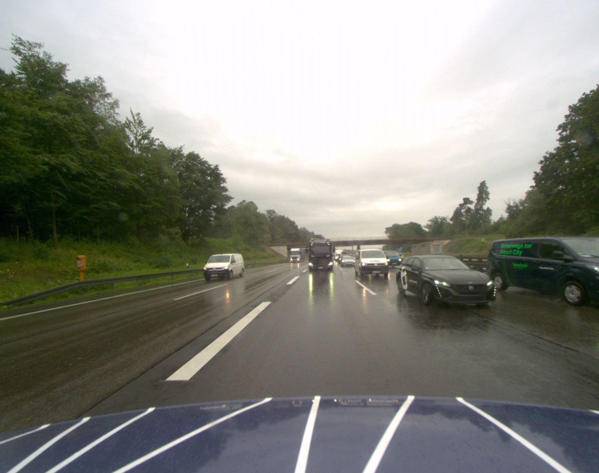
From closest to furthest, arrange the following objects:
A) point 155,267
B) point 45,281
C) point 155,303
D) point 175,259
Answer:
point 155,303, point 45,281, point 155,267, point 175,259

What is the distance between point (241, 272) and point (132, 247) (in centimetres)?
1161

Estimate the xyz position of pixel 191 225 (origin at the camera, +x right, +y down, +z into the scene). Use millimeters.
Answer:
(-14782, -1341, 39876)

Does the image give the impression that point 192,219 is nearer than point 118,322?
No

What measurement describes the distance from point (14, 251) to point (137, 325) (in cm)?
1426

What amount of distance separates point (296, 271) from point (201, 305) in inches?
760

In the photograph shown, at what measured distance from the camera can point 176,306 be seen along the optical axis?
33.1 ft

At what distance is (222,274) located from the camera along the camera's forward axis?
65.0ft

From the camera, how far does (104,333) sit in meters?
6.77

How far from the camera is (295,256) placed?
75.8 metres

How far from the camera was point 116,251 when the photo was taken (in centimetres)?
2515

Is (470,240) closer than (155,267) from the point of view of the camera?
No

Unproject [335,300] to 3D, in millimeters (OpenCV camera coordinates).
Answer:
(1325, 2307, 9649)

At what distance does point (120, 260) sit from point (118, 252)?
2.30 metres

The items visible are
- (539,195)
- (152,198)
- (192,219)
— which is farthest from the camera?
(539,195)

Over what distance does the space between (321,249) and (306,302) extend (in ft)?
67.8

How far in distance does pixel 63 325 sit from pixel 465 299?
35.6ft

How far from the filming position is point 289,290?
13.2 meters

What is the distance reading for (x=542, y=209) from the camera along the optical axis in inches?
2294

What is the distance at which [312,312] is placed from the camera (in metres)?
7.97

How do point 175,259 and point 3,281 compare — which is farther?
point 175,259

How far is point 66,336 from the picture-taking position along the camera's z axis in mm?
6675

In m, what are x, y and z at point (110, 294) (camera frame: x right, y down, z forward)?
(-9.95, 3.15, 15.22)
